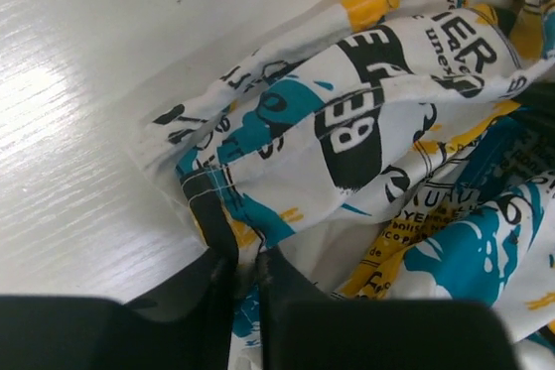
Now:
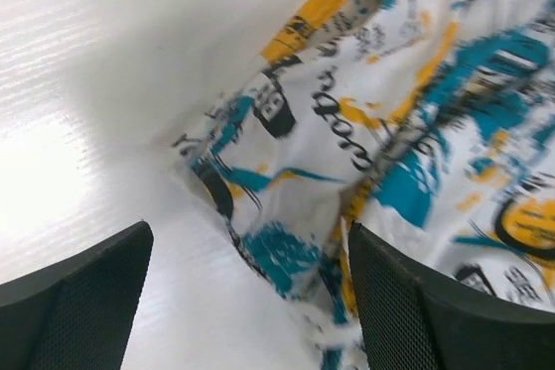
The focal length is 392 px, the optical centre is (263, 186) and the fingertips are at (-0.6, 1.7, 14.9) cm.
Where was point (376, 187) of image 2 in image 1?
[430, 250]
